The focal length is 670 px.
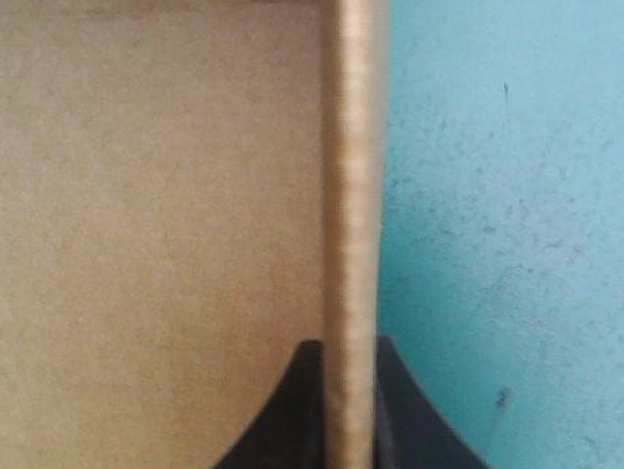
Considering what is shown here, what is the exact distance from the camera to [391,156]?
329 millimetres

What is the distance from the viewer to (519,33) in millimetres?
322

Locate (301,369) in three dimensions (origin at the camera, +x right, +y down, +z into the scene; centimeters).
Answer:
(-0.2, 2.1, 10.6)

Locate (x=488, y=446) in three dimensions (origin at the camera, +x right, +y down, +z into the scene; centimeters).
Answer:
(7.9, 9.5, 30.1)

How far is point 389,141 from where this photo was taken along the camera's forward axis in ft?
1.082

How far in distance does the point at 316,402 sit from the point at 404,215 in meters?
0.234

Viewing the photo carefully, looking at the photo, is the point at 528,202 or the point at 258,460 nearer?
the point at 258,460

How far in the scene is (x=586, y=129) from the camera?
12.16 inches

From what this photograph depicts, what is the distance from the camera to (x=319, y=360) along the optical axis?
0.357ft

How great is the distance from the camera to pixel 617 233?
0.300 metres

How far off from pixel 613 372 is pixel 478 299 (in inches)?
2.55

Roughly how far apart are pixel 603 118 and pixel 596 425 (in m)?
0.139

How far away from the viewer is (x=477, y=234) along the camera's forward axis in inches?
12.37

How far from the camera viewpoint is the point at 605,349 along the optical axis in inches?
11.61

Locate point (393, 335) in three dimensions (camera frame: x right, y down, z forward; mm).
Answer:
(39, 48, 316)

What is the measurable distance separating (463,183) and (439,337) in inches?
2.92

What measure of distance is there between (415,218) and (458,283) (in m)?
0.037

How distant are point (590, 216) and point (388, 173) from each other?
0.315 feet

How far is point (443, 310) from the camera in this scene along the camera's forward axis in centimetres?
31.3

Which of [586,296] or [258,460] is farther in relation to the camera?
[586,296]
